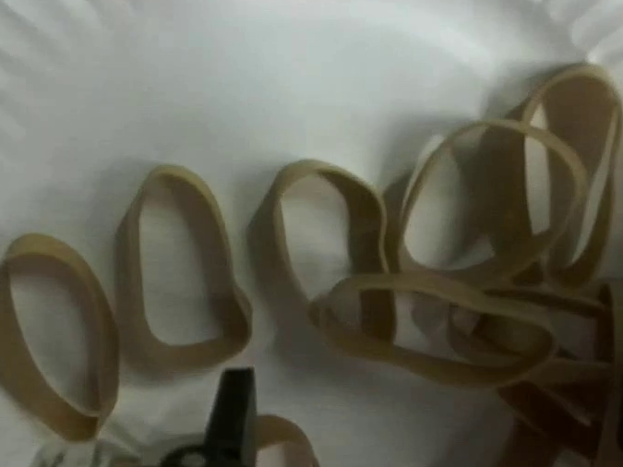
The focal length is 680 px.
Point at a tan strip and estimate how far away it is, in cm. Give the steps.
Position in the image: (162, 358)
Edges: (142, 186), (202, 368)
Apparent size = √((202 - 142)² + (368 - 186)²) = 192 px
True size ≈ 5.0 cm
Distance from the camera = focal length · true size / apparent size = 680 · 5.0 / 192 = 17.7 cm
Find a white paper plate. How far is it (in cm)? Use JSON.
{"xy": [11, 97], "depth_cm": 15.5}
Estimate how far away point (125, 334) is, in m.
0.180
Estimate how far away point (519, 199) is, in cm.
17.0
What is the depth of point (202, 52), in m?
0.155
